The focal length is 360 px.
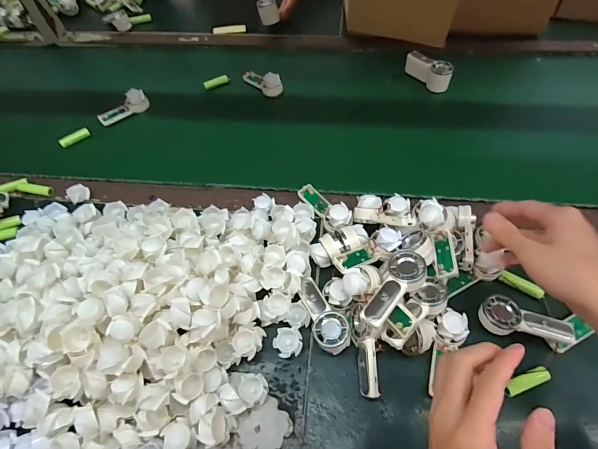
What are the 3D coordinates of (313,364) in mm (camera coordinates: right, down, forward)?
(16, 155, 410)

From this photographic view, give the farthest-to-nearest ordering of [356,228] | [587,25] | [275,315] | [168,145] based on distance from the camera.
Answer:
[587,25] → [168,145] → [356,228] → [275,315]

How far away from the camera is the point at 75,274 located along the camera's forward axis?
412 mm

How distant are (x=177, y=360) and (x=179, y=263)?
0.325 feet

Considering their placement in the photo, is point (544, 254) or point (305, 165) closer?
point (544, 254)

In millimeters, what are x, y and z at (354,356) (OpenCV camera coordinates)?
(62, 147, 410)

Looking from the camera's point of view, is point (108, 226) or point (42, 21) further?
point (42, 21)

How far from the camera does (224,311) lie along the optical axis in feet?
1.275

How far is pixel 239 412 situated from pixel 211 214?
245mm

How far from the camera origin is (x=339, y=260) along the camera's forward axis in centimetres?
41.8

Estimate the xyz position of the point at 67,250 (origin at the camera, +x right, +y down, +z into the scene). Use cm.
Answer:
(-28.5, 3.1, 44.9)

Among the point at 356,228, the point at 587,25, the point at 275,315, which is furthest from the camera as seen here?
the point at 587,25

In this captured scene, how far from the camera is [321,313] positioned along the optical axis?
0.407m

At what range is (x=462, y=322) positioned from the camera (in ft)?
1.284

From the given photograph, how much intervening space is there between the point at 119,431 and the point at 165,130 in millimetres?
493

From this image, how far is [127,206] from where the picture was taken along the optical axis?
1.741 feet

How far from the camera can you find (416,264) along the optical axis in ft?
1.264

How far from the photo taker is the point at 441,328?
1.306 feet

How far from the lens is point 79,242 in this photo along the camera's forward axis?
1.516 ft

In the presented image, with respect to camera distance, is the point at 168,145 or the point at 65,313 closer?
the point at 65,313

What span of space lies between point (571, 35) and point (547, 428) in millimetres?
905

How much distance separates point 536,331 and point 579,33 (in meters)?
0.779

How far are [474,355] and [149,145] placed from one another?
60.1cm
